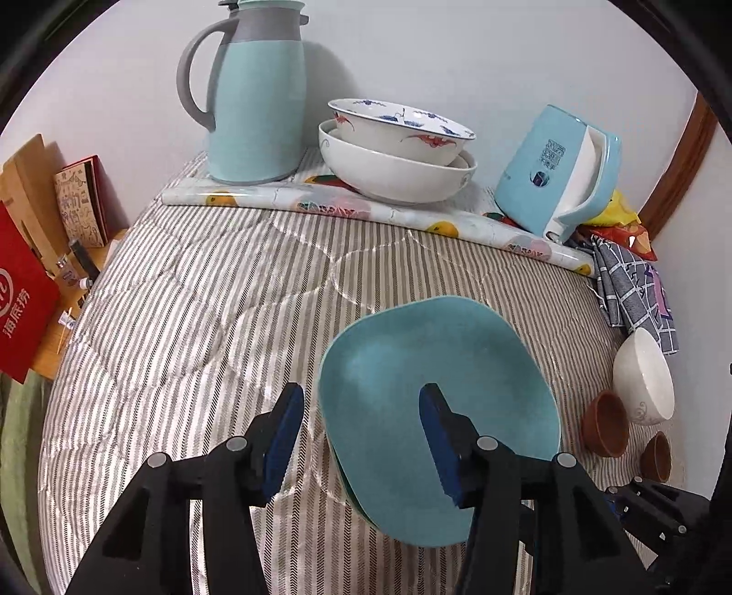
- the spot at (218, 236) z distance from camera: 25 cm.
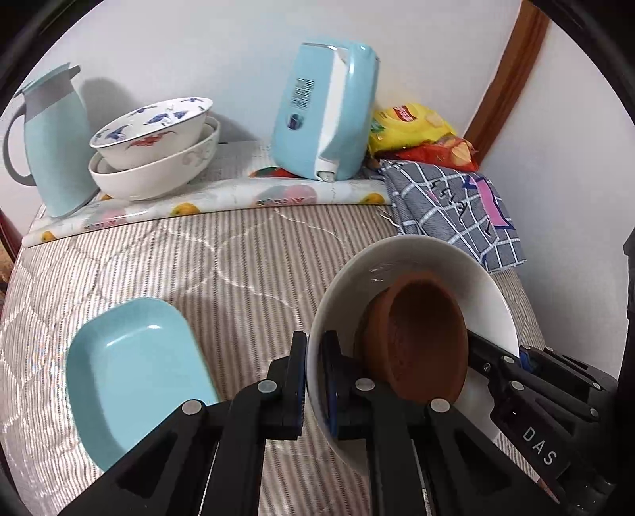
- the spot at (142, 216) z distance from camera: 24 cm.
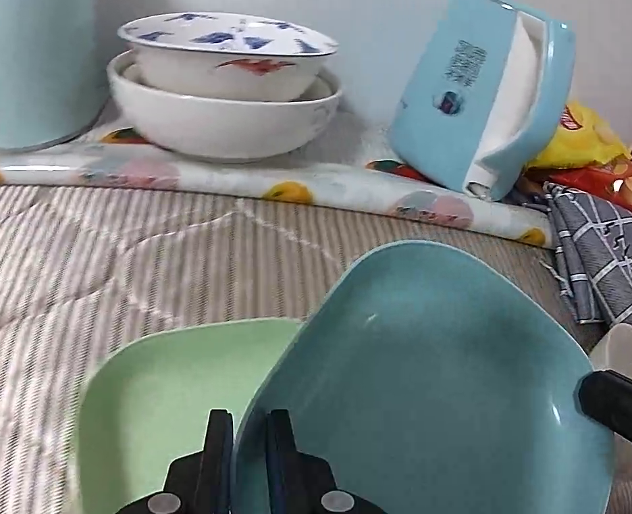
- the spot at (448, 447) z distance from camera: 14 cm.
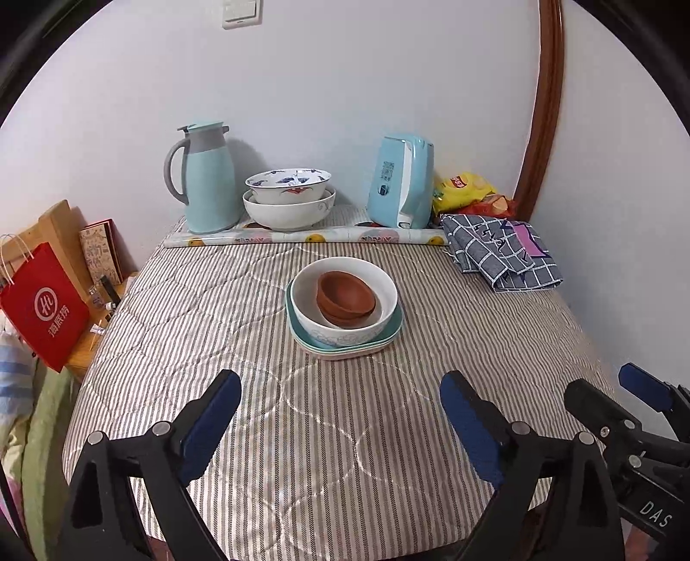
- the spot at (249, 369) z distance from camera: 31 cm.
